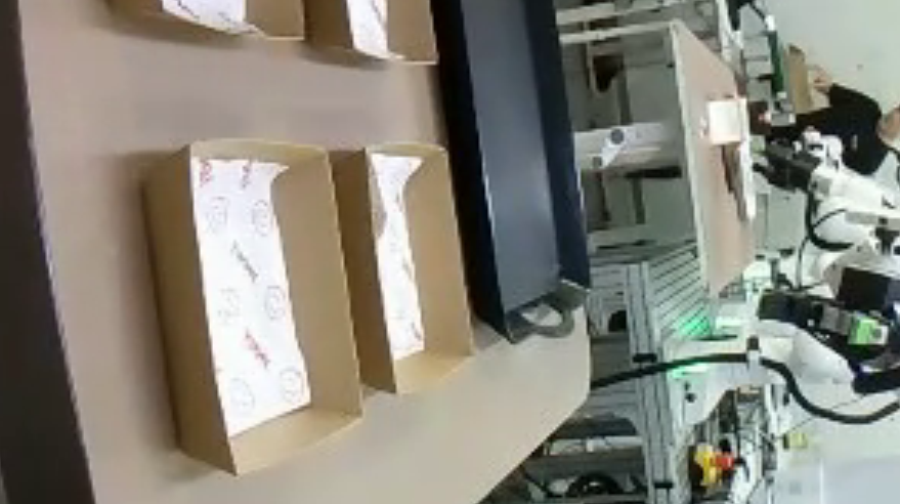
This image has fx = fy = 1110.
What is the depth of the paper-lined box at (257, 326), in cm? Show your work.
Physical size ~ 15.7 cm
Endpoints: (233, 142), (275, 462)
Size in pixels = sqrt((275 - 233)**2 + (462 - 142)**2) = 323 px
Distance = focal length * physical size / size in pixels = 1110 * 15.7 / 323 = 54.0 cm
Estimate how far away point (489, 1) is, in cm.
91.5
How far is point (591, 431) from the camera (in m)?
2.773
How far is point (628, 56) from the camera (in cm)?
465.3
